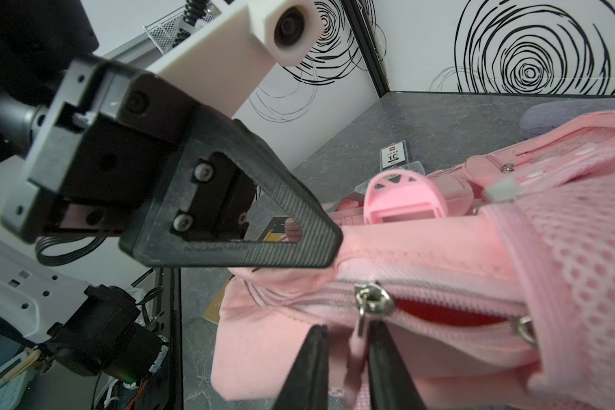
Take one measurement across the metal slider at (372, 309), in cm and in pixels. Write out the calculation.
Real span ≈ 1.1 cm
Opposite edges: (358, 310), (393, 309)
Span in pixels = √((393 - 358)² + (310 - 309)²) = 35 px
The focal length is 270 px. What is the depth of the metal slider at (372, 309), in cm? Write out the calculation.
Distance from the camera = focal length × real span / span in pixels = 270 × 1.1 / 35 = 8.5 cm
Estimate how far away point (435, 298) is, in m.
0.086
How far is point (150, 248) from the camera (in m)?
0.109
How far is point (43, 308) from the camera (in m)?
0.316
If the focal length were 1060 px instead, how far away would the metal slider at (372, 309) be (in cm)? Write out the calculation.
Distance from the camera = focal length × real span / span in pixels = 1060 × 1.1 / 35 = 33.3 cm
